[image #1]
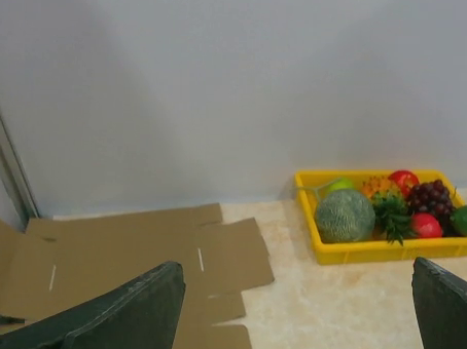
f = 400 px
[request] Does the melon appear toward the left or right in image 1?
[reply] right
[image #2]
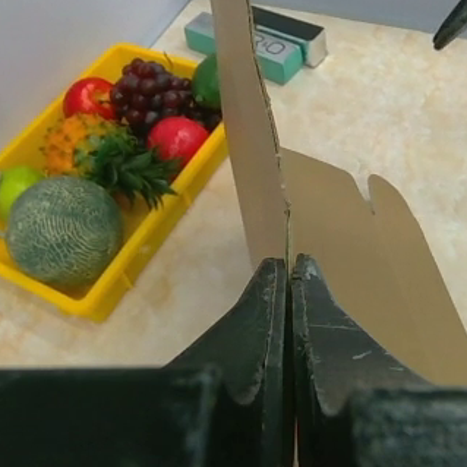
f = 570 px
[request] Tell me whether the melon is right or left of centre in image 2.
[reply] left
